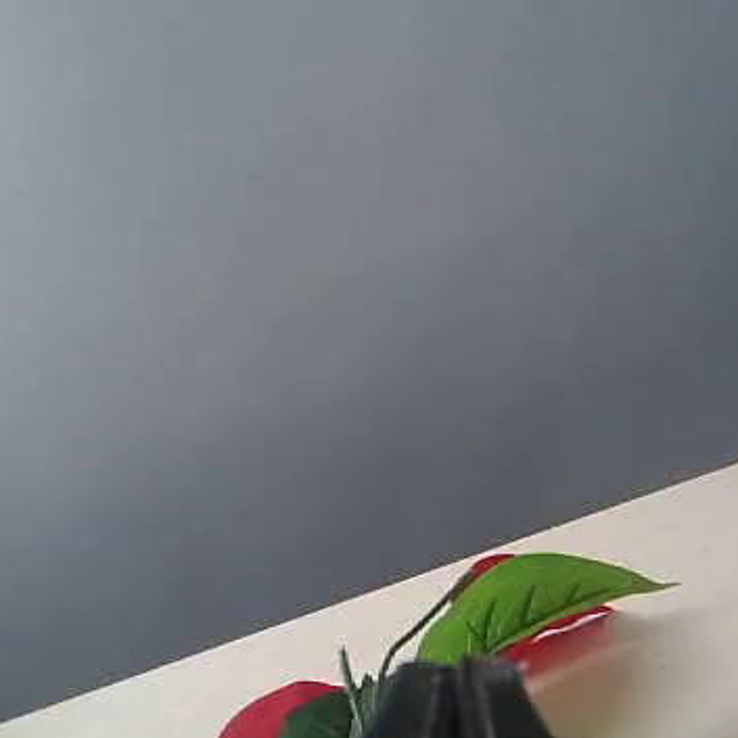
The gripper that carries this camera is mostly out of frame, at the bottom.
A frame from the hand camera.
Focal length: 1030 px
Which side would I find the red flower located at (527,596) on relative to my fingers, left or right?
Right
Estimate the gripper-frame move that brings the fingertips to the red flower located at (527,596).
1.3 inches right; 5.5 inches down; 11.7 inches forward
